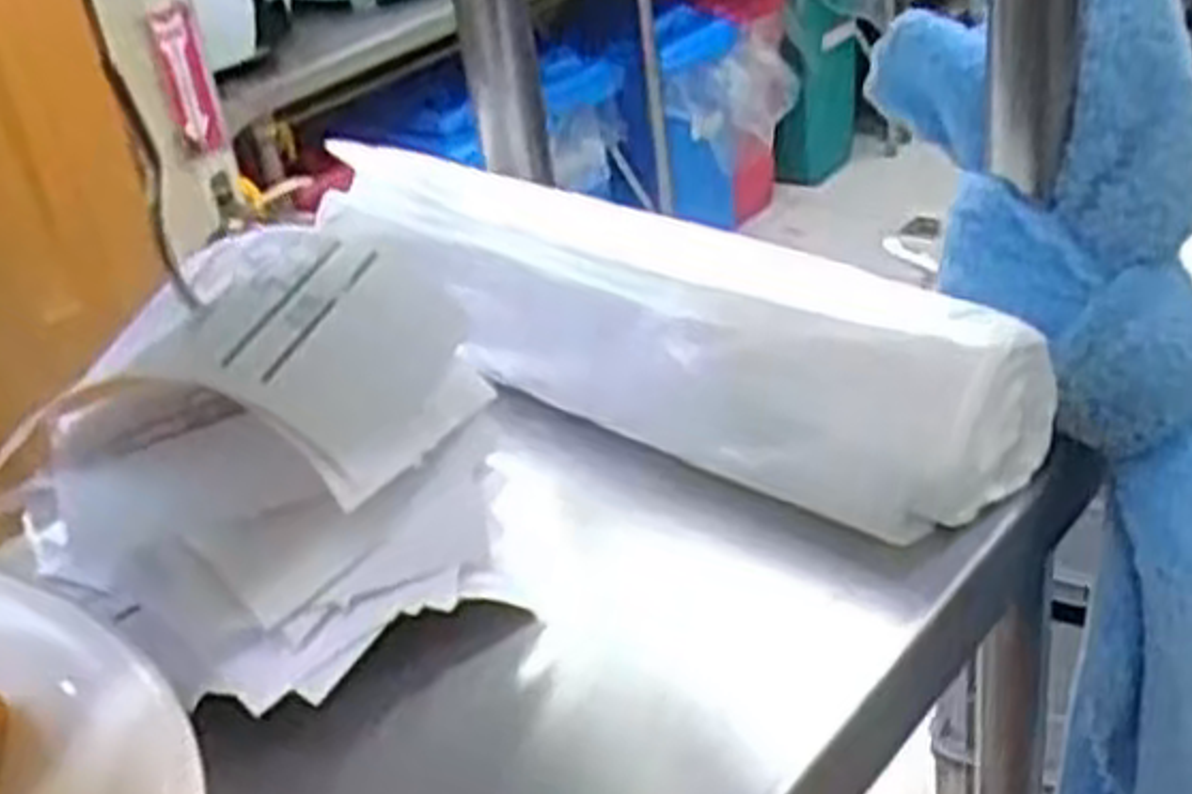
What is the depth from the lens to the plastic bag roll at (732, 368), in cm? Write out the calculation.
Edges: (323, 206), (1049, 452)
True size across the line of sight: about 23.1 cm
Size in pixels = sqrt((1049 - 323)^2 + (452 - 206)^2) = 767 px
Focal length: about 1490 px
Distance from the camera = focal length * true size / size in pixels = 1490 * 23.1 / 767 = 44.9 cm
